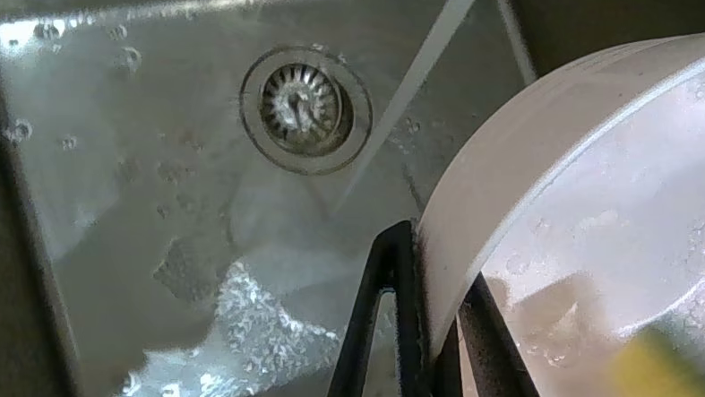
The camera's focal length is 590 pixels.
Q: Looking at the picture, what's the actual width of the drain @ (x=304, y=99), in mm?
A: 118 mm
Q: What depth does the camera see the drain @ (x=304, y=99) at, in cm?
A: 51.8 cm
